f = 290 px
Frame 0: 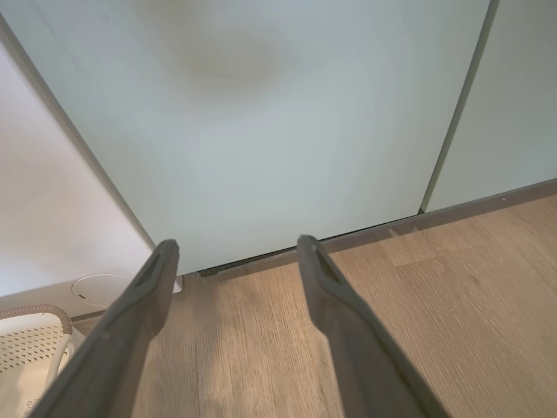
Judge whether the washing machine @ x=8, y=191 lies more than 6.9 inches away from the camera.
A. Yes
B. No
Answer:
A
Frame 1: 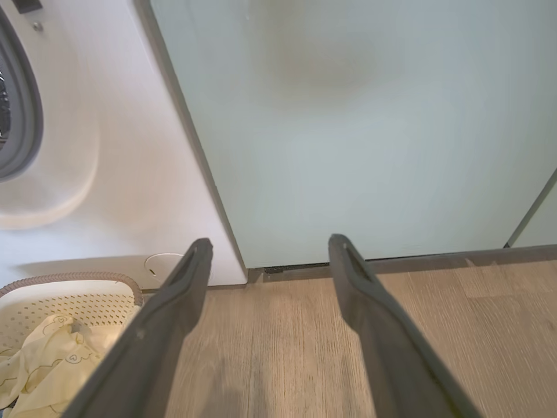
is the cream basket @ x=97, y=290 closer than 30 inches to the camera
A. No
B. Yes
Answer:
B
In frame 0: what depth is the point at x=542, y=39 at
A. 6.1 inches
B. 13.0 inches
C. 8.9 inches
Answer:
B
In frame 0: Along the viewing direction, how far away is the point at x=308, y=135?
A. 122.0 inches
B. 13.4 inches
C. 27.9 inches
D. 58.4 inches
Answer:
B
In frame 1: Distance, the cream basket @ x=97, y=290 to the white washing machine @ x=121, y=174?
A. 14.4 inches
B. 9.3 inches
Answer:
B
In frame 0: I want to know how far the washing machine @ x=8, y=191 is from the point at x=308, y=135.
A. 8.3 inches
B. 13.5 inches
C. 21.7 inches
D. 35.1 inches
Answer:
B
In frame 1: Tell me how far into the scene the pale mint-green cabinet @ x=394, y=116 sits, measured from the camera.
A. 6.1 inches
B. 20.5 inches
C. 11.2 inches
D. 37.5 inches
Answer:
C
